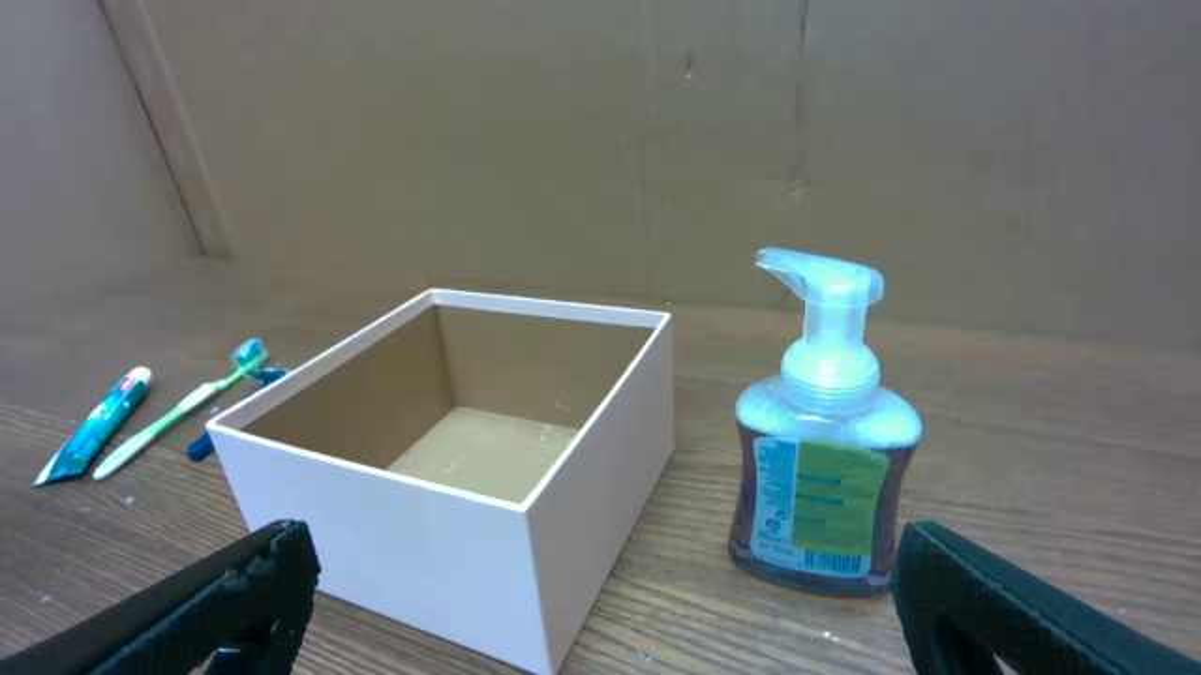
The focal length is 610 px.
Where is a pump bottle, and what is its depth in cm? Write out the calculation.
Location: (828, 428)
Endpoints: (735, 411), (917, 437)
Span in the image = sqrt((917 - 735)**2 + (437 - 411)**2) = 184 px
True span ~ 7.9 cm
Depth = focal length * true span / span in the image = 610 * 7.9 / 184 = 26.2 cm
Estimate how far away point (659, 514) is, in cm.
37.0
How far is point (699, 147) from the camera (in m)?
0.585
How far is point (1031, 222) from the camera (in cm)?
50.2
